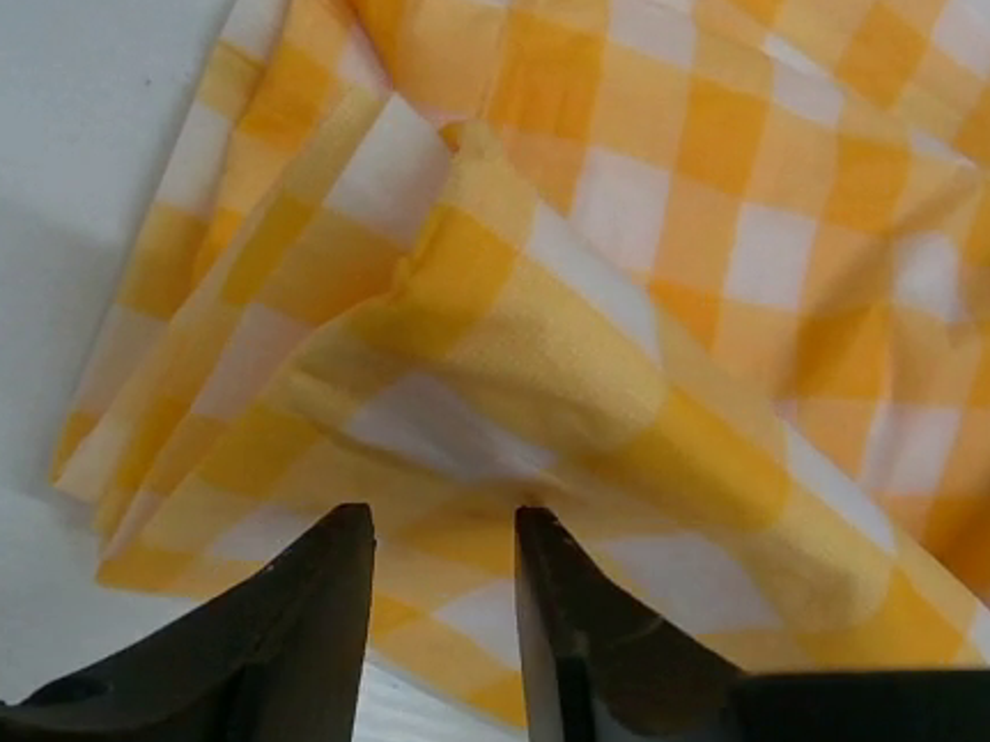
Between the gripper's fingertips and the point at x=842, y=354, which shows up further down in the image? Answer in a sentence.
In the image, the gripper's fingertips appear further down.
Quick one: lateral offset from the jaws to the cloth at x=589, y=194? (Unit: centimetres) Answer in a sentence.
The off-center distance of the cloth from the gripper centerline is 3.0 cm to the right.
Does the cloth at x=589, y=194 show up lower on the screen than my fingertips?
No.
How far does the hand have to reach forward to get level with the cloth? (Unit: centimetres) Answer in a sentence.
In the gripper's forward direction, the gap from the tips to the cloth measures 9.7 cm.
